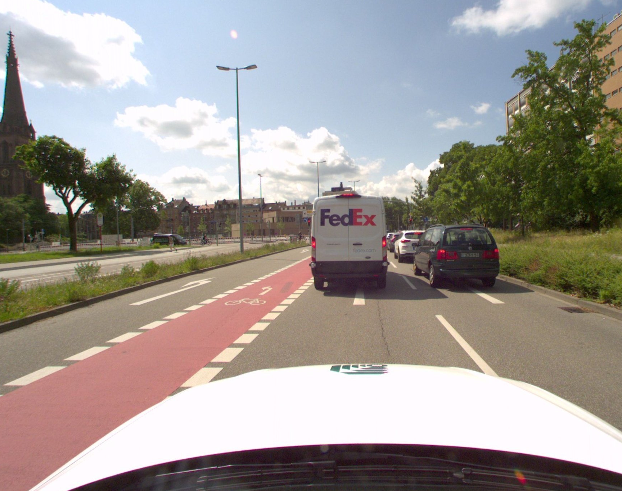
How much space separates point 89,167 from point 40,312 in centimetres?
3489

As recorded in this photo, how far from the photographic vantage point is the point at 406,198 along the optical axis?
52.1 metres

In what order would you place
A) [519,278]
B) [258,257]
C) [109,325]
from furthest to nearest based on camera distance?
[258,257] → [519,278] → [109,325]

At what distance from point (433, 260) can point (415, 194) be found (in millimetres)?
23538

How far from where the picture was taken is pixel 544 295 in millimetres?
7545

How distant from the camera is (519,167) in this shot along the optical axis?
27554mm

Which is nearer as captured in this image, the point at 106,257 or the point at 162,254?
the point at 106,257

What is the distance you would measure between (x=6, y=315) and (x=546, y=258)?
11.8m

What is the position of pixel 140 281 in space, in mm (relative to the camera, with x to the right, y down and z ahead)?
(-5095, 1048, 11469)

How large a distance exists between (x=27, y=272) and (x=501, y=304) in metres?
24.1

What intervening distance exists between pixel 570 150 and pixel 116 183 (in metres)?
42.9

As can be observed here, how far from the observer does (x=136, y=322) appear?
263 inches

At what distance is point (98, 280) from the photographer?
10225 mm

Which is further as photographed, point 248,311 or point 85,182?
point 85,182

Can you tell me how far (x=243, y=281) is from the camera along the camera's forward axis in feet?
39.7

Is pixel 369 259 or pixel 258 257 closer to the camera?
pixel 369 259

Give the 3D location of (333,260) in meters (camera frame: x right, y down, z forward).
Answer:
(0.62, 0.36, 8.78)

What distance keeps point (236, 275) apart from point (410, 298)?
7662 mm

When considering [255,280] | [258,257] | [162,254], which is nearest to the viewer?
[255,280]

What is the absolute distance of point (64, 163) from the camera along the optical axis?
34.9 meters

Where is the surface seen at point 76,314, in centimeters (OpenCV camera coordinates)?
(-453, 132, 756)

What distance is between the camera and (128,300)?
8917 mm

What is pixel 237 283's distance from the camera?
11230 millimetres
